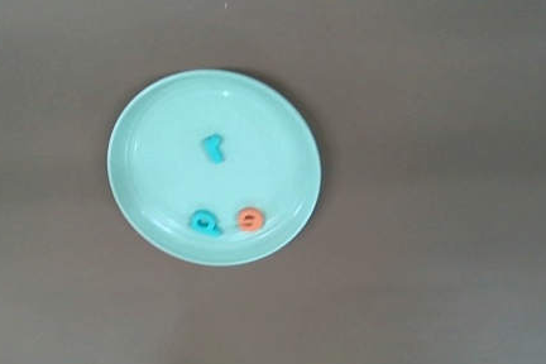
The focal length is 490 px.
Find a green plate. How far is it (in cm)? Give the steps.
Location: (169, 175)
Edges: (108, 167), (320, 167)
Size in pixels = 320 - 108 = 212 px
Real size ≈ 19.8 cm
Distance = focal length * real size / size in pixels = 490 * 19.8 / 212 = 45.8 cm
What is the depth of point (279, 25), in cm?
39.3
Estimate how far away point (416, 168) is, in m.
0.450
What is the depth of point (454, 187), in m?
0.456
